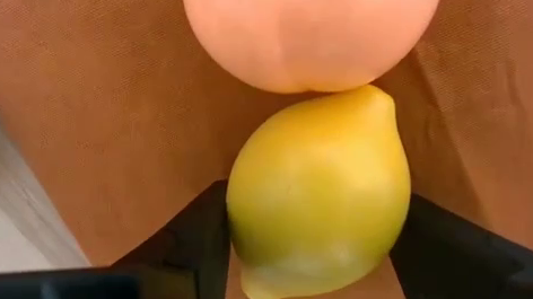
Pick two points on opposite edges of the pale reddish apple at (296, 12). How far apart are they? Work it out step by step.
Physical span ≈ 5.0 cm
Endpoints: (185, 12), (434, 12)
Apparent span = 434 − 185 = 249 px
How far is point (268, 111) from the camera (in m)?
0.109
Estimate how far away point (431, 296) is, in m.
0.083
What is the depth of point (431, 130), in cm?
10.5
